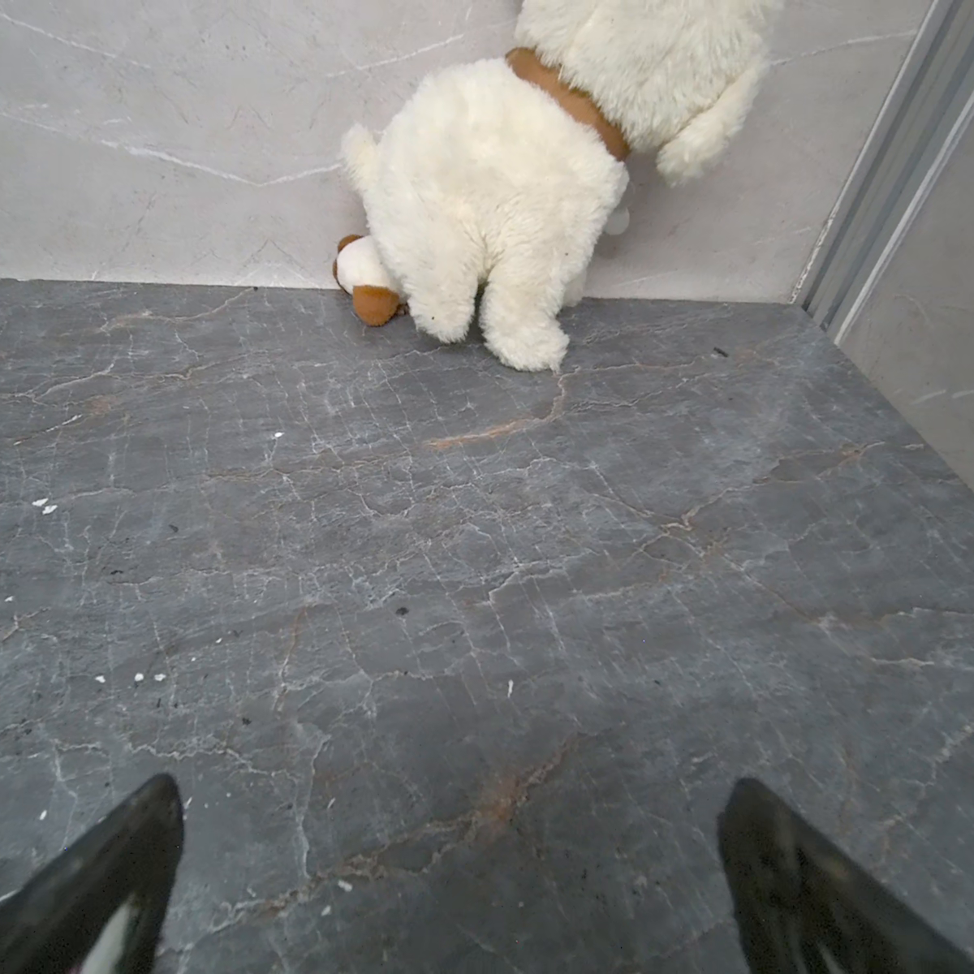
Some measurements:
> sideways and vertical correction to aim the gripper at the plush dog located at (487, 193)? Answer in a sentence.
To center the plush dog located at (487, 193) on the tool axis, the gripper moves 0.4 inches to the right and 3.5 inches up.
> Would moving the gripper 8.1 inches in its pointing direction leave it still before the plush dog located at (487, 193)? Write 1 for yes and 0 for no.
1
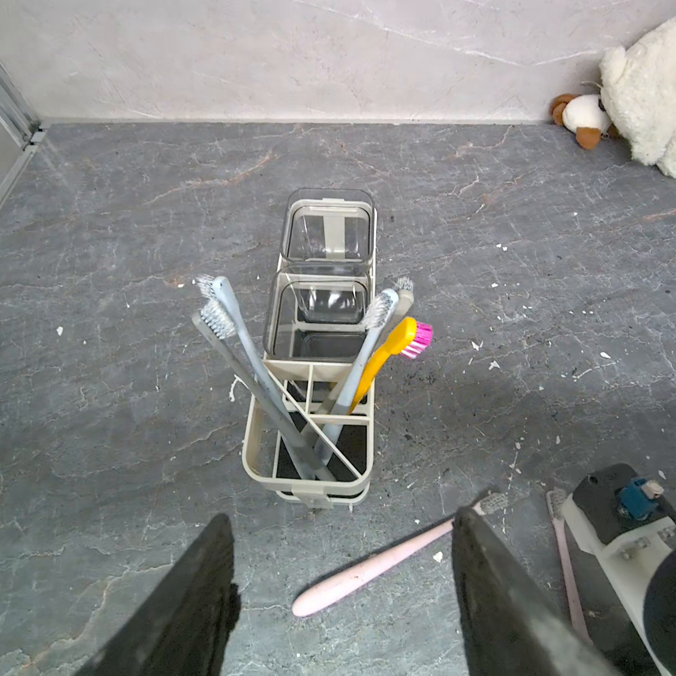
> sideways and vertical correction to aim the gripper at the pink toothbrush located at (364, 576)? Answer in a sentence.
To center the pink toothbrush located at (364, 576) on the tool axis, the gripper moves 0.6 inches to the right and 8.0 inches down.
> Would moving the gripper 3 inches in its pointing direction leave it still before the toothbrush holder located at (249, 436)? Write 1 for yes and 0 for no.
1
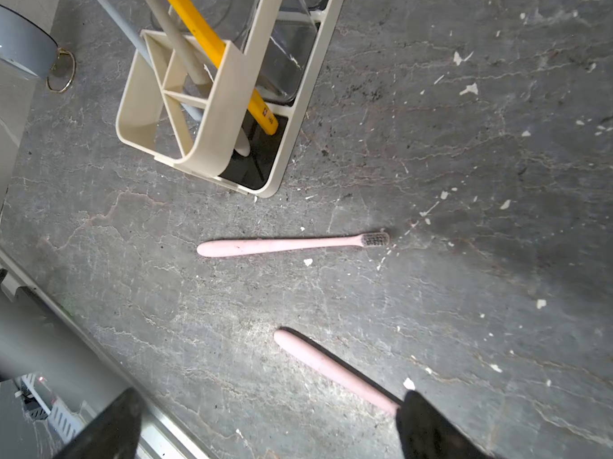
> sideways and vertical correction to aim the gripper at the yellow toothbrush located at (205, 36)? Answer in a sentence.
To center the yellow toothbrush located at (205, 36) on the tool axis, the gripper moves 1.5 inches to the left and 4.1 inches up.
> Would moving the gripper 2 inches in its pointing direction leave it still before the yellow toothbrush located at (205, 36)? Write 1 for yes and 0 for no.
1
